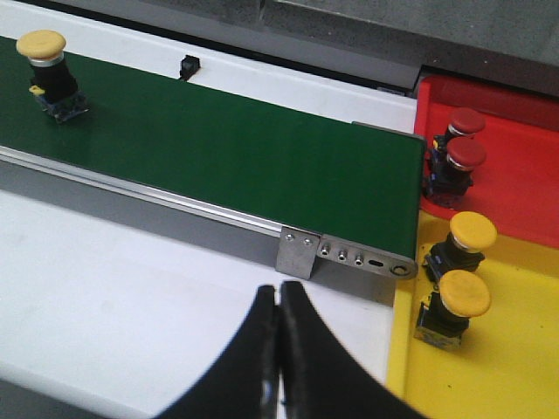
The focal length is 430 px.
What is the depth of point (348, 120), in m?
0.56
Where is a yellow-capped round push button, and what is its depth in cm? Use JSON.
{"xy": [474, 231], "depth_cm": 35.4}
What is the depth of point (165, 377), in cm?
33.8
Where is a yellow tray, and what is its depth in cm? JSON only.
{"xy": [501, 374], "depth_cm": 35.5}
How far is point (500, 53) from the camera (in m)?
0.51
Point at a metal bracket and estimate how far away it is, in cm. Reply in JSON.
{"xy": [298, 243], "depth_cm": 36.1}
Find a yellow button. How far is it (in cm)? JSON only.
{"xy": [465, 292], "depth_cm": 31.8}
